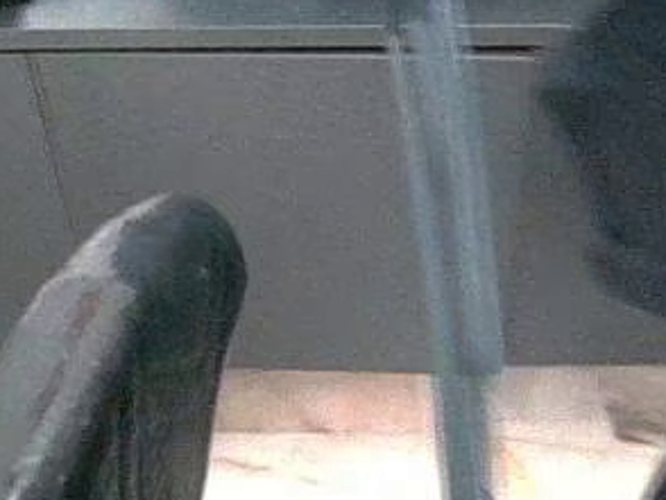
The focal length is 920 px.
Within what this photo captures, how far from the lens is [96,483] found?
0.209 ft

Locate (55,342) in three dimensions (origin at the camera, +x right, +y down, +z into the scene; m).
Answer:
(-0.020, 0.007, 0.068)

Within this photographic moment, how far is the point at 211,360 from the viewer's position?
0.09m

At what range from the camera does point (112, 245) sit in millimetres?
81

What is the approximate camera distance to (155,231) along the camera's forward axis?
0.08 metres

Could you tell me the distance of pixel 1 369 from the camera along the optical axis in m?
0.07

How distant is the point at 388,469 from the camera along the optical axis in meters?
1.08

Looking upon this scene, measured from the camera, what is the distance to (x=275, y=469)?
3.587 feet

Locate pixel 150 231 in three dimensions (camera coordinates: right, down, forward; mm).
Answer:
(-16, -2, 84)

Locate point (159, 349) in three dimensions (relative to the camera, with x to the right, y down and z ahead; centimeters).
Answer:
(-1.4, 0.8, 7.3)

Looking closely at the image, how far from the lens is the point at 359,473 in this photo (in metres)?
1.08

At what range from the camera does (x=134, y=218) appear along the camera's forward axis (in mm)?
87
